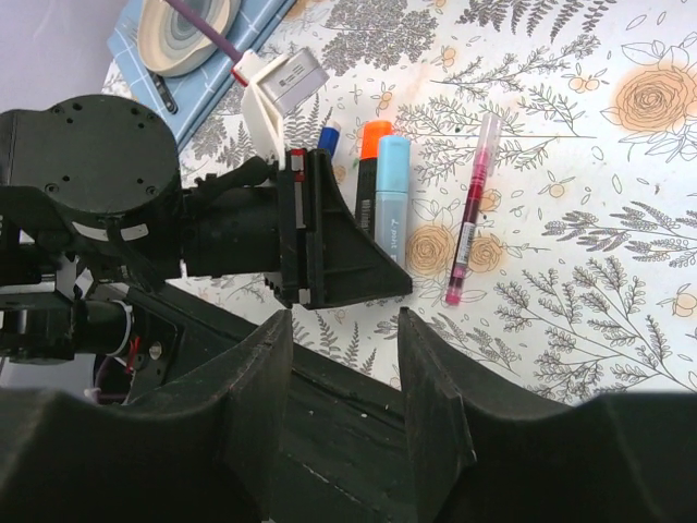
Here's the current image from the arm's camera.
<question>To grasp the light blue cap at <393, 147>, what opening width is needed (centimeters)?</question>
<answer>2.5 centimeters</answer>
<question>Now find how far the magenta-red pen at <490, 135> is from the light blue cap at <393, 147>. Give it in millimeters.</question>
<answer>71 millimeters</answer>
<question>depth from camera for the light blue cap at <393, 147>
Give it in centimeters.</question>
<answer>32.4 centimeters</answer>
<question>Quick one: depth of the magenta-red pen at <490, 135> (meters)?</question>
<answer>0.312 meters</answer>
